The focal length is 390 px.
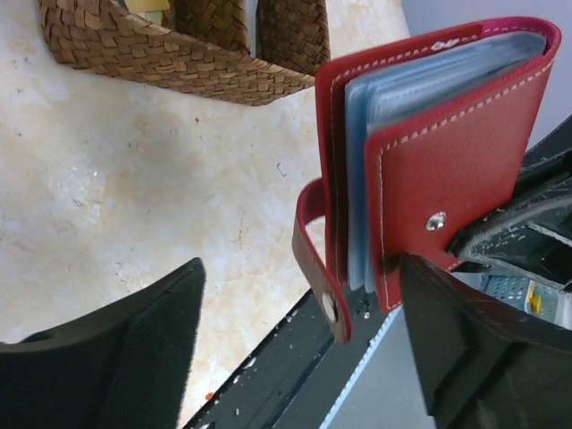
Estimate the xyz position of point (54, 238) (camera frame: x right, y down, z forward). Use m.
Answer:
(-0.139, 0.014, 0.239)

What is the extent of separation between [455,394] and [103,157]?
0.816 feet

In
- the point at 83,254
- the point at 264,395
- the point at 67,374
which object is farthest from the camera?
the point at 264,395

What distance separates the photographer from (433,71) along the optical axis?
108 millimetres

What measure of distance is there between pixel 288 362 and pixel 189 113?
0.793 feet

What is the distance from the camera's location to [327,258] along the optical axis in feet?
0.510

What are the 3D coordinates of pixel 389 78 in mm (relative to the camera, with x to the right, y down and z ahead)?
(28, -37, 104)

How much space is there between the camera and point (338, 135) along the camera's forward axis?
0.375ft

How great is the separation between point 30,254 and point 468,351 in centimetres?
23.7

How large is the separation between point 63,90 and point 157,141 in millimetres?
67

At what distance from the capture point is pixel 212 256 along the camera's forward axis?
319 mm

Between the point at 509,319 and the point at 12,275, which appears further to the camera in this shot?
the point at 12,275

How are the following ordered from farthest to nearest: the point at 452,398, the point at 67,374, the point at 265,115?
1. the point at 265,115
2. the point at 452,398
3. the point at 67,374

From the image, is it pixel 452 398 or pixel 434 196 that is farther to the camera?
pixel 434 196

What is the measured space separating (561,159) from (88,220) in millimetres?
268

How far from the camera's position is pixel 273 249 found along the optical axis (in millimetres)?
369

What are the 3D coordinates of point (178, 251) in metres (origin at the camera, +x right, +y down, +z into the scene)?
(-0.081, 0.028, 0.297)

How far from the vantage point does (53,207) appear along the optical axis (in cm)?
24.0

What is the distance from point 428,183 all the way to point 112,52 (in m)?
0.204

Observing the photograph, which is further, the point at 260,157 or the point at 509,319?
the point at 260,157

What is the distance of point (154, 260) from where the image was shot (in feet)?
0.929

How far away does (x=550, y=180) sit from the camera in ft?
0.535

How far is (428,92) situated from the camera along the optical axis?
4.20 inches
